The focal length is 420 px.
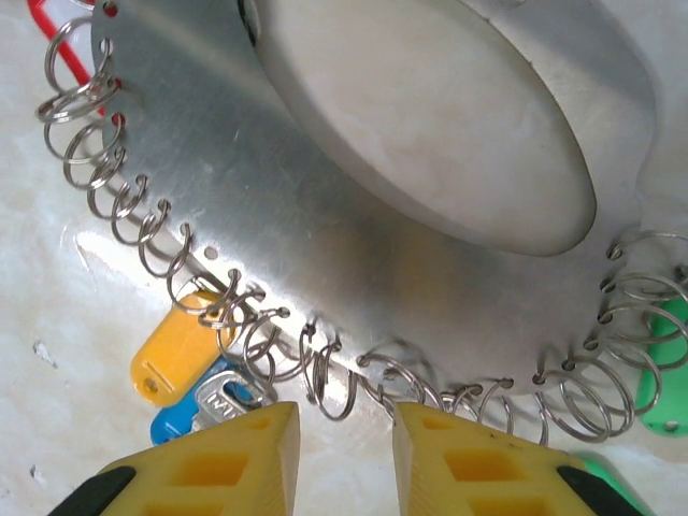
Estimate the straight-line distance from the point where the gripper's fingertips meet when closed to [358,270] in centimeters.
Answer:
5.0

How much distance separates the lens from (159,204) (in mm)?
133

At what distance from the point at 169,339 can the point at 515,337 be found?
0.366ft

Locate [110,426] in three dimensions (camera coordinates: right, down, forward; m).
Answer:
(-0.088, 0.061, 0.157)

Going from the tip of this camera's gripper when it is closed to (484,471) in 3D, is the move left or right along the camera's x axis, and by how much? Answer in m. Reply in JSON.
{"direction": "right", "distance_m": 0.023}

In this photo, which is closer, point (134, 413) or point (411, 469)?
point (411, 469)

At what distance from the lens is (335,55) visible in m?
0.118

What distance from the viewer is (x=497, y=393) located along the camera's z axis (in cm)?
13.5

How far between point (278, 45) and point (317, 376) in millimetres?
103

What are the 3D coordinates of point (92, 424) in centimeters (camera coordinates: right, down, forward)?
(-9.5, 6.1, 15.8)

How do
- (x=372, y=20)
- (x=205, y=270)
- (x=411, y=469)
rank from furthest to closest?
(x=205, y=270) > (x=372, y=20) > (x=411, y=469)

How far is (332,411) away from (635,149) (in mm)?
120

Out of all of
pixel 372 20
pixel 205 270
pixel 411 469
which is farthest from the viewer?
pixel 205 270

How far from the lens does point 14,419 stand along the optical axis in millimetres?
162

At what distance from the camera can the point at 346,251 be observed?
13.0cm

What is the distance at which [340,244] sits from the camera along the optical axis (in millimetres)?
130

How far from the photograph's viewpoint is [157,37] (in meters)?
0.120

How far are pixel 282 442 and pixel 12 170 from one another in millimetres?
133

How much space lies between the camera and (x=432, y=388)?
5.28 inches

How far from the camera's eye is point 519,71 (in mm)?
113

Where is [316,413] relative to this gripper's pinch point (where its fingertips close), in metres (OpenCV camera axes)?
(-0.010, 0.016, 0.051)

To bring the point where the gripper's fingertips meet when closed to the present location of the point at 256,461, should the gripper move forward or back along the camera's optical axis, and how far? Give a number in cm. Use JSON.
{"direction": "back", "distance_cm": 2.7}

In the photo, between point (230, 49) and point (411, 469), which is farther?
point (230, 49)

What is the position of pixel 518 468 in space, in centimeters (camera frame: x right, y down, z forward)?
(2.7, 3.1, 6.4)

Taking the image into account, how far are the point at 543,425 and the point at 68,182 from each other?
0.173 m

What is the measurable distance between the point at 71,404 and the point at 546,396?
0.553ft

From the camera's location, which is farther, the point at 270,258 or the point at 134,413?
the point at 134,413
